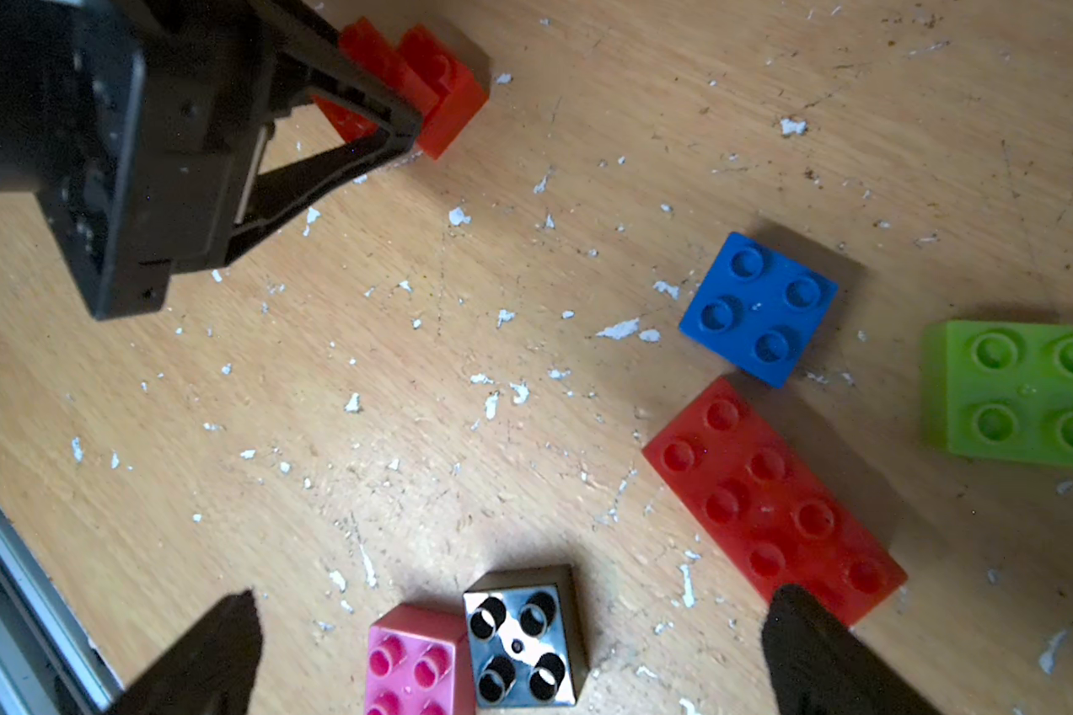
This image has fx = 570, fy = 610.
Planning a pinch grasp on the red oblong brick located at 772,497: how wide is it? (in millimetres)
Around 31 millimetres across.
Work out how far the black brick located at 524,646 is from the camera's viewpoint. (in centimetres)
I'd estimate 16.9 centimetres.
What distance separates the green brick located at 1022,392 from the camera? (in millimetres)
Approximately 137 millimetres.
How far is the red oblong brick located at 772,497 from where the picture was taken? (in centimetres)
Roughly 15.2 centimetres from the viewpoint.
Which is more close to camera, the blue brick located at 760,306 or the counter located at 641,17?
I'd say the blue brick.
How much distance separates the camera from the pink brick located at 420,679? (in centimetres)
Around 17.5 centimetres.
